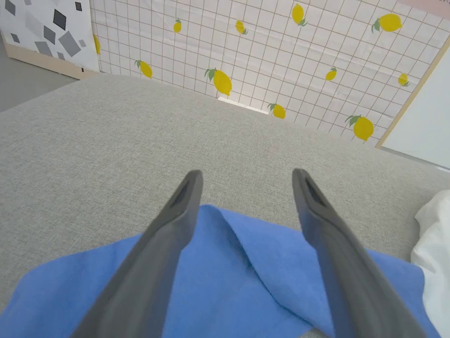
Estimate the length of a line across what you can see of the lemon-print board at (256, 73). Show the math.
Real size: about 126.3 cm
Edges: (109, 73), (429, 73)
Size in the image = 429 - 109 = 320 px
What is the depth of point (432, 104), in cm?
95.1
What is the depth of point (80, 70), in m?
1.07
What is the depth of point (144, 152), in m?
0.28
